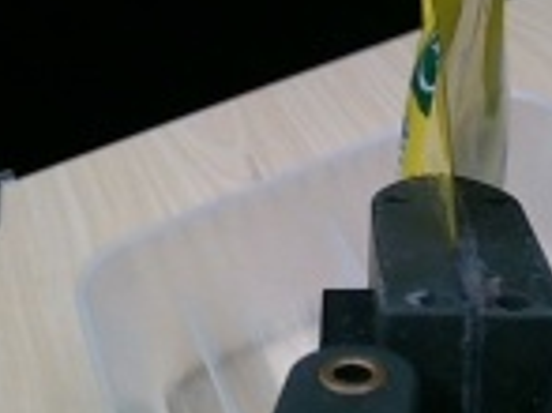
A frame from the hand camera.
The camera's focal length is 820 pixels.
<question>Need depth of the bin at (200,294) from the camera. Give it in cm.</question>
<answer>39.9 centimetres</answer>
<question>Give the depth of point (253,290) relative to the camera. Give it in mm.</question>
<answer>412 millimetres</answer>
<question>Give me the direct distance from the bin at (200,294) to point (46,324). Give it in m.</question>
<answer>0.114 metres</answer>
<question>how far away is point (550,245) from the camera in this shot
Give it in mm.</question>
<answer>425 millimetres</answer>
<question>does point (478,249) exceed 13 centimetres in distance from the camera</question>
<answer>no</answer>
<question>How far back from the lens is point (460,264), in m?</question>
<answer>0.088 metres</answer>
